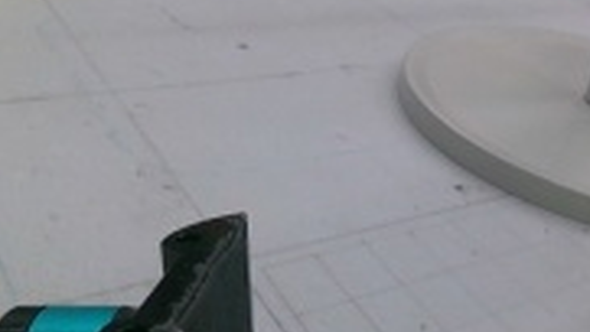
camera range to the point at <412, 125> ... 33 cm.
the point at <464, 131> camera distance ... 31 cm.
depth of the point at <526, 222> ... 27 cm.
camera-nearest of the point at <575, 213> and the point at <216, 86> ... The point at <575, 213>.
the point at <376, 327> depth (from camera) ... 21 cm.
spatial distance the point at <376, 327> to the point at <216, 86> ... 17 cm.
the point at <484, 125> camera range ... 31 cm.
